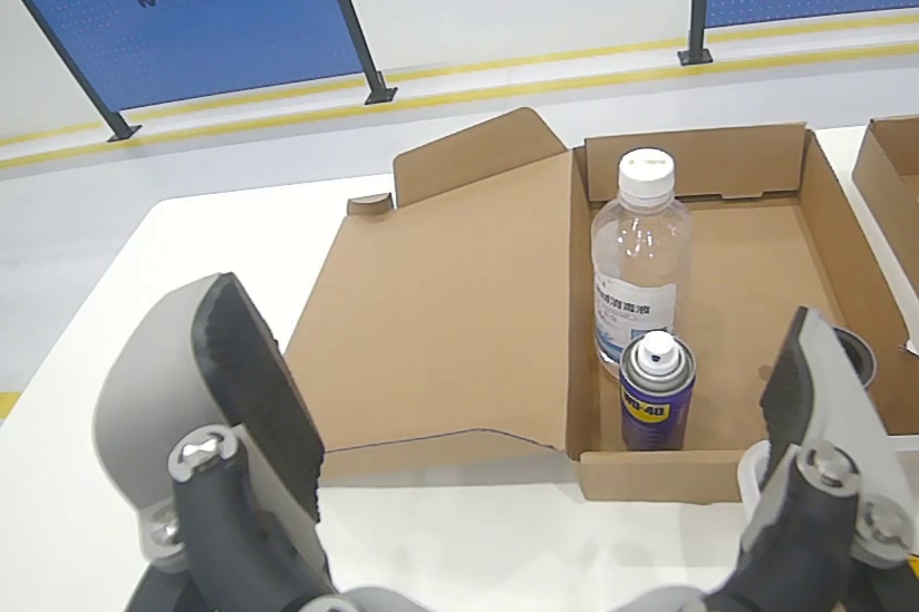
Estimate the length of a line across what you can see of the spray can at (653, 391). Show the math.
Physical size ≈ 4.1 cm
Opposite edges: (620, 391), (693, 391)
Apparent size = 693 - 620 = 73 px
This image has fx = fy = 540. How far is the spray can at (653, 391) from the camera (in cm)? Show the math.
Depth = focal length * physical size / apparent size = 540 * 4.1 / 73 = 30.3 cm
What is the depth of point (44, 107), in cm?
275.7
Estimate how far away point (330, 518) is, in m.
0.373
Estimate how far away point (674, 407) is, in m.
0.311
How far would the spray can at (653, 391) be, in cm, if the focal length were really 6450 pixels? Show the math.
Depth = focal length * physical size / apparent size = 6450 * 4.1 / 73 = 362.3 cm
